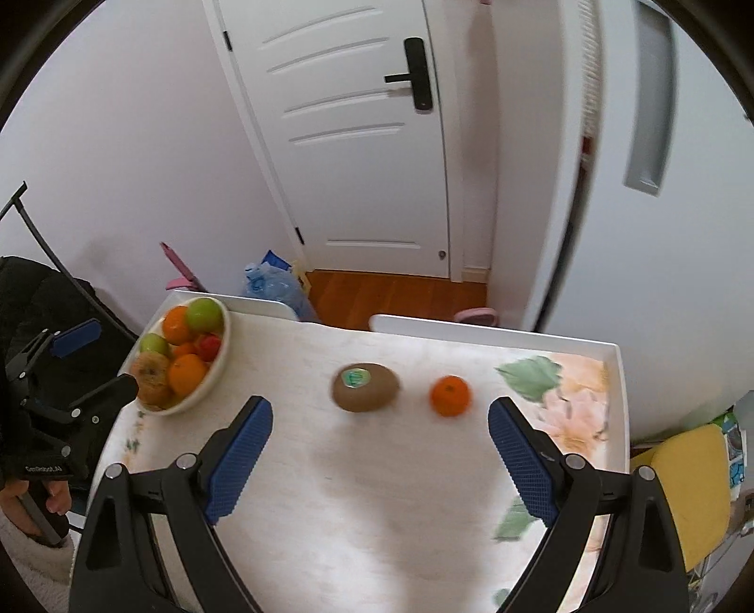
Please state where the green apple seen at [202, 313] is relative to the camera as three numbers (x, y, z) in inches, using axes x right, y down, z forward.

(-9.2, -0.5, 13.2)

